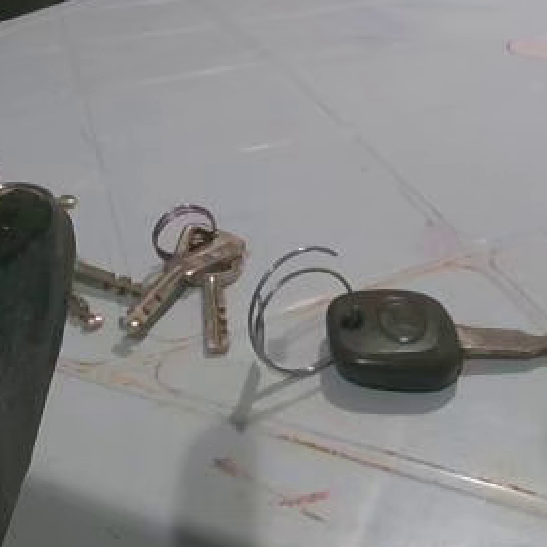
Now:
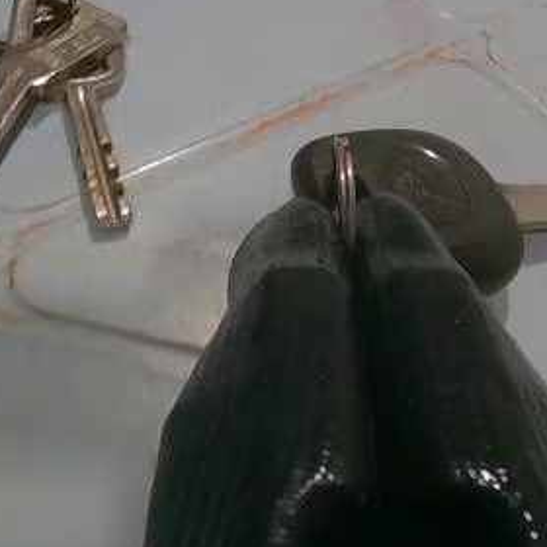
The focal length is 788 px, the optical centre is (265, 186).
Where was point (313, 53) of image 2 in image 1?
[365, 261]
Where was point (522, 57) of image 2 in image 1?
[517, 264]
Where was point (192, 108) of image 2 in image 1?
[279, 291]
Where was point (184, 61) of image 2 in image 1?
[280, 266]
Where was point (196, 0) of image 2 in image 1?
[296, 231]
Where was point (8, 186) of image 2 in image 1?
[166, 328]
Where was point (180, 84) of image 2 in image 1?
[274, 278]
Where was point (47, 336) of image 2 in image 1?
[171, 400]
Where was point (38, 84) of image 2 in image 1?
[187, 275]
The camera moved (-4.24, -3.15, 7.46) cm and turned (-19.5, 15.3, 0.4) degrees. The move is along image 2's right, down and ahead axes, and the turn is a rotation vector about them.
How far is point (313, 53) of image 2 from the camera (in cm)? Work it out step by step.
In image 1: (365, 261)
Lens distortion: small
Without the rotation = (365, 261) rotated by (19.5, -15.3, -0.4) degrees = (151, -13)
Disparity in x = 151 - 313 = -162 px
Pixels from centre = 151 - 265 = -114 px
Depth = (focal length * move right - pixels from centre * move ahead) / disparity = (788 * (-4.24) - (-114) * 7.46) / (-162) = (-3341.12 - (-850.44)) / (-162) = -2490.68 / (-162) = 15.4 cm
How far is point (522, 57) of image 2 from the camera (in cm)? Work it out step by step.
In image 1: (517, 264)
Lens distortion: small
Without the rotation = (517, 264) rotated by (19.5, -15.3, -0.4) degrees = (300, -8)
Disparity in x = 300 - 522 = -222 px
Pixels from centre = 300 - 265 = 35 px
Depth = (focal length * move right - pixels from centre * move ahead) / disparity = (788 * (-4.24) - 35 * 7.46) / (-222) = (-3341.12 - 261.1) / (-222) = -3602.22 / (-222) = 16.2 cm
